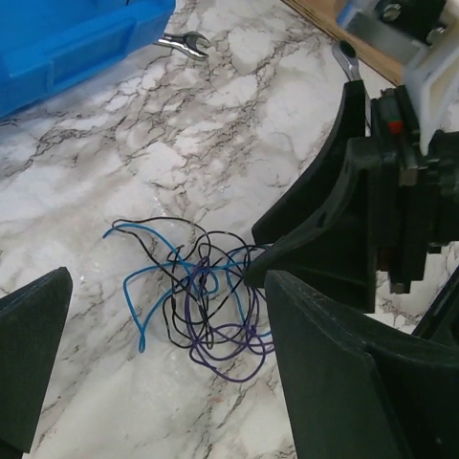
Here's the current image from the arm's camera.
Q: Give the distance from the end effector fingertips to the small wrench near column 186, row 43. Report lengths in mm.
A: 279 millimeters
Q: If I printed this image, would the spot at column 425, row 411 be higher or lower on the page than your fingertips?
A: lower
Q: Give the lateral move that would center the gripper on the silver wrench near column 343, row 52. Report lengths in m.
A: right by 0.198 meters
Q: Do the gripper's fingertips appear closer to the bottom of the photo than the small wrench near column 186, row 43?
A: yes
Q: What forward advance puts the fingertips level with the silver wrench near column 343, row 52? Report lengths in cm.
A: 37.7 centimeters
